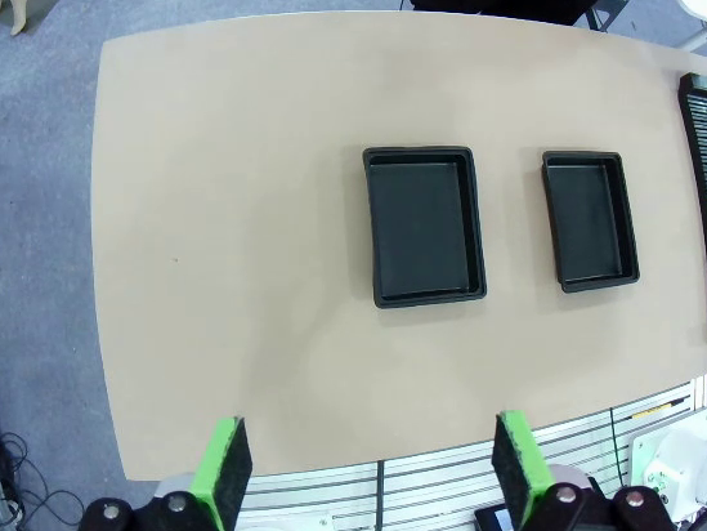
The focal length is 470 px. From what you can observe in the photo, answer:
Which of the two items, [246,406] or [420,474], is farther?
[420,474]

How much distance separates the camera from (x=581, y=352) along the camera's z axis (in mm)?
589

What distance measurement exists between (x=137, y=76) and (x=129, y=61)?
3.0 cm

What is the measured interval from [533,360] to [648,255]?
0.257 meters

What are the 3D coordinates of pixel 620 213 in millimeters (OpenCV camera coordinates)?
(385, -79, 593)

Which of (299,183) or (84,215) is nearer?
(299,183)

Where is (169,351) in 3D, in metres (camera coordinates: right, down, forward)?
(-0.225, 0.102, 0.528)

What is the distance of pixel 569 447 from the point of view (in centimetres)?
71.6

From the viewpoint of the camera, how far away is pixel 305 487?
26.12 inches

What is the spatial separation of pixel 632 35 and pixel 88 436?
2743 millimetres

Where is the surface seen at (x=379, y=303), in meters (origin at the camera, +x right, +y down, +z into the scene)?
(0.029, 0.043, 0.529)

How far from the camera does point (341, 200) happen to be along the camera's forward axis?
561mm

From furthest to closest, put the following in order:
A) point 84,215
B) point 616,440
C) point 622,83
1. point 84,215
2. point 616,440
3. point 622,83

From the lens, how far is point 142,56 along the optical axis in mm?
541

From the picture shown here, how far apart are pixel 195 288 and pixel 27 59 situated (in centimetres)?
152.9

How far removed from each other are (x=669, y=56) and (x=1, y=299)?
1.989 m

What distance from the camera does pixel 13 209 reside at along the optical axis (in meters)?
1.312

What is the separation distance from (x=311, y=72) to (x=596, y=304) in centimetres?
50.5

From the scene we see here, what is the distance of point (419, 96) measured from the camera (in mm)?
581

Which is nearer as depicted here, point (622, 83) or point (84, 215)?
point (622, 83)

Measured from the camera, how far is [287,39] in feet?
1.853

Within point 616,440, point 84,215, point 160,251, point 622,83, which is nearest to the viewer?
point 160,251

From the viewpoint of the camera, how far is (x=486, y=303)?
0.576 metres
